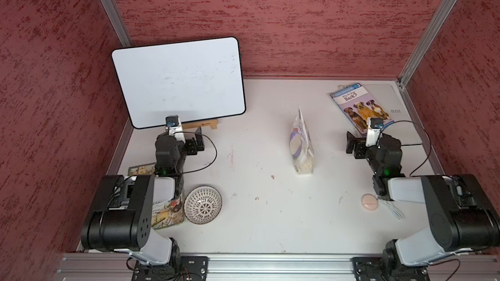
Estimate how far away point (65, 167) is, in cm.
78.0
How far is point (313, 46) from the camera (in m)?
1.144
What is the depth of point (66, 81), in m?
0.781
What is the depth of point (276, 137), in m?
1.046
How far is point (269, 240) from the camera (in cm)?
80.6
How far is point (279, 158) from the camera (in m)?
0.974
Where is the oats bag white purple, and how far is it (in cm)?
(302, 153), 86.8 cm
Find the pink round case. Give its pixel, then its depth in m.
(369, 201), 0.872 m
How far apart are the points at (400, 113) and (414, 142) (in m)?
0.139
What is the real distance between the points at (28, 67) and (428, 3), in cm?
124.1
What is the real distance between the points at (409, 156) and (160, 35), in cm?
106.8
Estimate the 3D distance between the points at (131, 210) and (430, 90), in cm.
111.9
